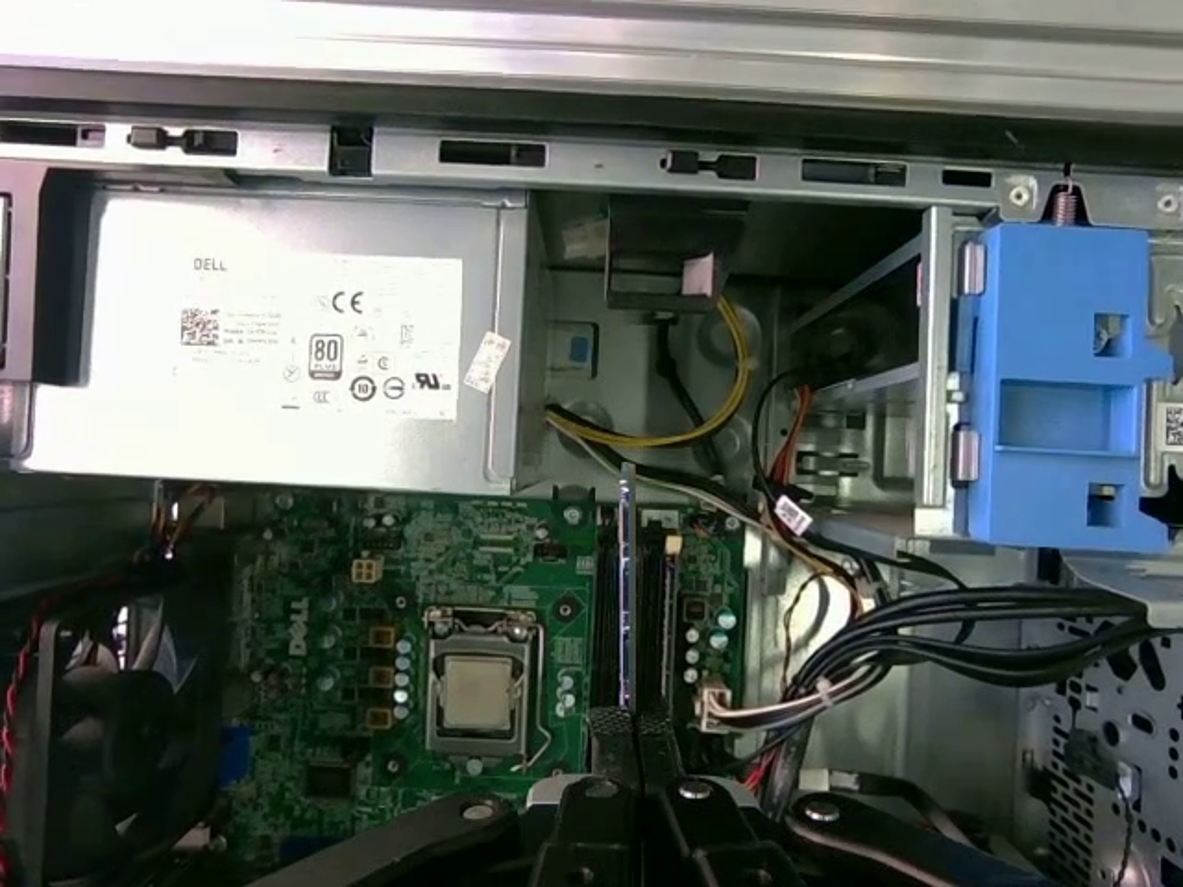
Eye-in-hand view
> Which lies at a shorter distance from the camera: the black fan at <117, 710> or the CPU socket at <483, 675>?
the black fan
